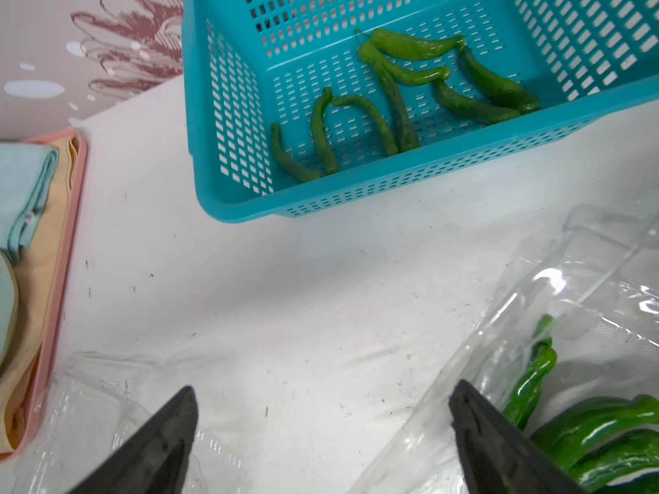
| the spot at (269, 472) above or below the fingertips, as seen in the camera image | Below |
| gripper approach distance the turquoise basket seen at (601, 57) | 19 centimeters |
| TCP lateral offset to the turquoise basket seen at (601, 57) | Right 22 centimeters |
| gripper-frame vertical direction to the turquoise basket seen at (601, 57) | Up |
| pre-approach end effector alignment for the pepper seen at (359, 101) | Right 4 centimeters, up 8 centimeters |
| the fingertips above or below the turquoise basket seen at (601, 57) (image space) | Below |
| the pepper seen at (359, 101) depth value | 29 centimeters |
